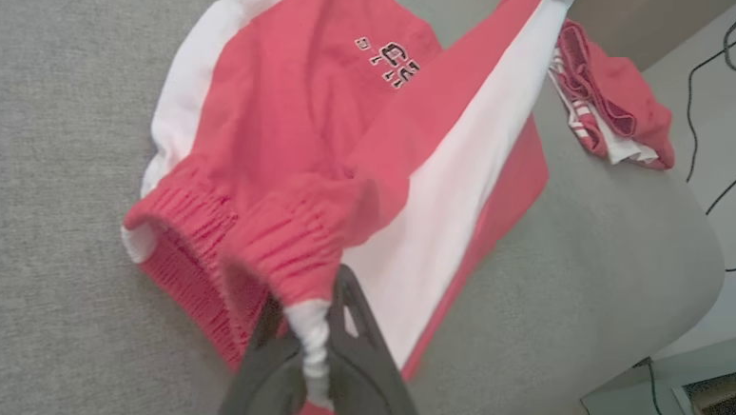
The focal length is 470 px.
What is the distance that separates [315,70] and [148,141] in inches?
4.10

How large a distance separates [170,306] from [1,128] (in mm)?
91

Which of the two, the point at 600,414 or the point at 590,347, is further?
the point at 600,414

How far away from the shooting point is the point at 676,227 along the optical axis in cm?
55.5

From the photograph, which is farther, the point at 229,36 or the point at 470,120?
the point at 229,36

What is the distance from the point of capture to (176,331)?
0.17m

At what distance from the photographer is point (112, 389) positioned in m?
0.15

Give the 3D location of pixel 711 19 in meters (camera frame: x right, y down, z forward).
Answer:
(0.580, -0.317, 0.852)

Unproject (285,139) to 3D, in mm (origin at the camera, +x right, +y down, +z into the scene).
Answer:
(-38, -31, 215)

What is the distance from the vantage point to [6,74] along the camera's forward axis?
16.7cm

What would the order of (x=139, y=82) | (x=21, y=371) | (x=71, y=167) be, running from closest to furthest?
1. (x=21, y=371)
2. (x=71, y=167)
3. (x=139, y=82)

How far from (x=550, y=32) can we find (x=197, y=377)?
23.6cm

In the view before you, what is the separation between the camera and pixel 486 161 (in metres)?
0.17

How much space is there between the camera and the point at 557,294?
343 millimetres

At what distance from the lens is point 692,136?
0.85 metres

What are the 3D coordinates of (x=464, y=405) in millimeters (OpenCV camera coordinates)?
(54, 111, 260)

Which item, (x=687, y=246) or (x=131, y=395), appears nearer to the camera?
(x=131, y=395)

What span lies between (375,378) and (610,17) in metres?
0.94

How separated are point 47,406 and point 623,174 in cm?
52.7

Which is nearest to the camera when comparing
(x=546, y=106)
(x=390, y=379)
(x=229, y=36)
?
(x=390, y=379)

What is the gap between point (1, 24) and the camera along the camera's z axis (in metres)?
0.17

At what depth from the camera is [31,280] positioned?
14.3 centimetres
